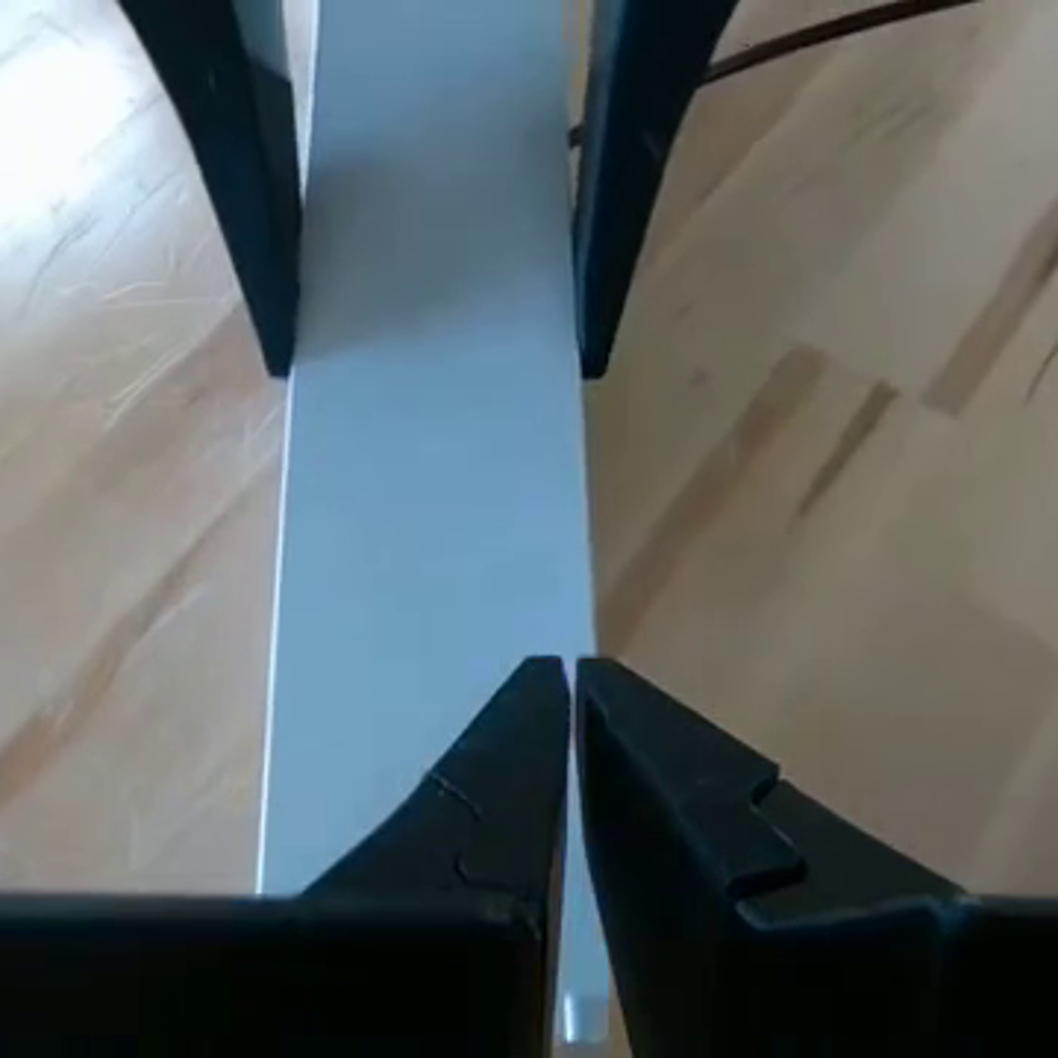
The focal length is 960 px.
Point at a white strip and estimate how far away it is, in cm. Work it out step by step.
Pixel: (430, 539)
Endpoints: (289, 438), (583, 457)
Size in the image = sqrt((583 - 289)^2 + (457 - 438)^2) = 295 px
Real size: about 4.8 cm
Distance = focal length * real size / size in the image = 960 * 4.8 / 295 = 15.6 cm
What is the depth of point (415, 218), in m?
0.173
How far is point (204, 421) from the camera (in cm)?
24.7
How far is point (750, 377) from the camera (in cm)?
23.6
